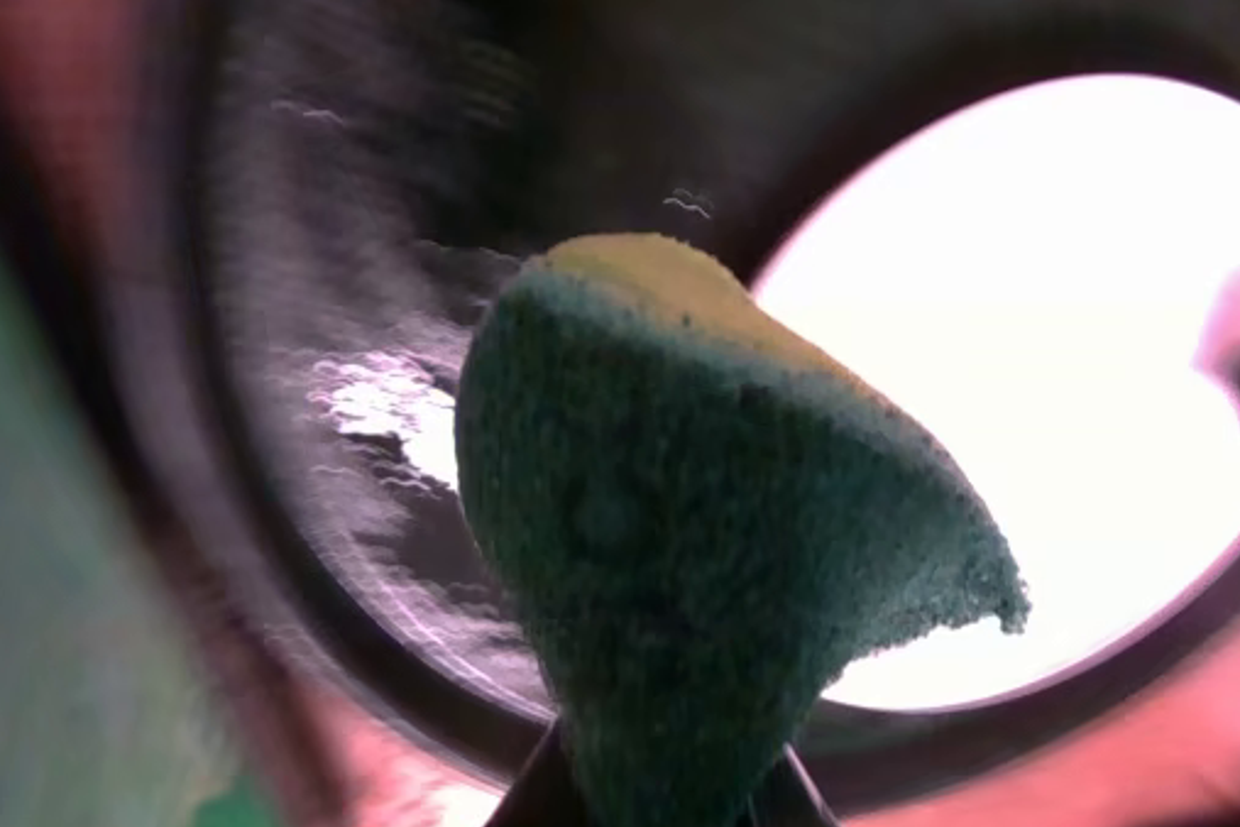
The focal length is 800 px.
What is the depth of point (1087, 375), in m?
0.234
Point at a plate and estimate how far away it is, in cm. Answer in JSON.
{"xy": [1096, 360], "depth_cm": 23.2}
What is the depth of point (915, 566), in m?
0.074
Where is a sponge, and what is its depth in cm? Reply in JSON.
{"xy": [705, 532], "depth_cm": 6.6}
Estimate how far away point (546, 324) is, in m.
0.069
